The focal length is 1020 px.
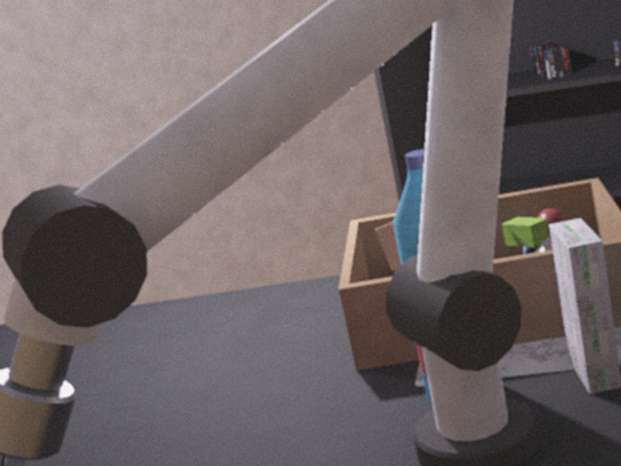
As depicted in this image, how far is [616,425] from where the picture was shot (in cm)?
111.5

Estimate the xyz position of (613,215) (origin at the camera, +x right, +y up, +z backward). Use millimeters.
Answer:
(425, 24, -1402)

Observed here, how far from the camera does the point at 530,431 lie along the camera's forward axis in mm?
1086

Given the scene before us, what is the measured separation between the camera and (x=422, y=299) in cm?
104.4

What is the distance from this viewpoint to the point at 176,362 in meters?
1.555

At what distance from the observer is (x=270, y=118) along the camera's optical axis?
90.9 centimetres

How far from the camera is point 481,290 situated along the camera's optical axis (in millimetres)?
1025

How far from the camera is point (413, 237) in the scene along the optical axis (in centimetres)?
117.1

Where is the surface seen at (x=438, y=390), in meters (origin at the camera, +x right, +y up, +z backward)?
(0.137, -0.168, -1.084)

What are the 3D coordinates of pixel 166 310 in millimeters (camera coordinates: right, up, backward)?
(-248, -133, -1784)

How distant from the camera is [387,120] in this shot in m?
2.421

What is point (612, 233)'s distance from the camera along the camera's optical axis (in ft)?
4.729

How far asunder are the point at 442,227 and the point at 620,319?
1.409ft
